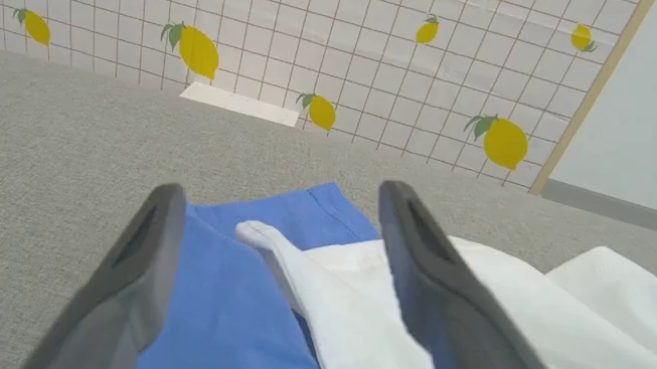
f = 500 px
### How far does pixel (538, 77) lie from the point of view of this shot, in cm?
Approximately 89.2 cm.

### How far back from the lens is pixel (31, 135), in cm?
31.0 cm from the camera.

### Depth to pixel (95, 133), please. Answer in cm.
It's 33.2 cm away.

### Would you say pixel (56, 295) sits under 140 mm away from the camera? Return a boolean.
false

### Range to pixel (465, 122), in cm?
About 94.8 cm.

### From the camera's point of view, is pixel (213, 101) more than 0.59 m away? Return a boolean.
true

